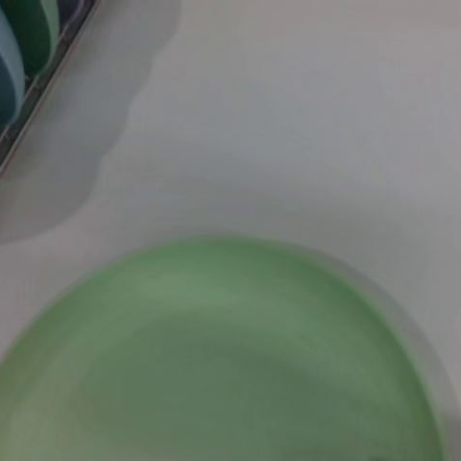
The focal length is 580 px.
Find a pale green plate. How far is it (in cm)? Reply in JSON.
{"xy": [214, 350], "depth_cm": 26.4}
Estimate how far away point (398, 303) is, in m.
0.257
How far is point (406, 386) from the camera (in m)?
0.240
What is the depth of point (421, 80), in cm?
30.5
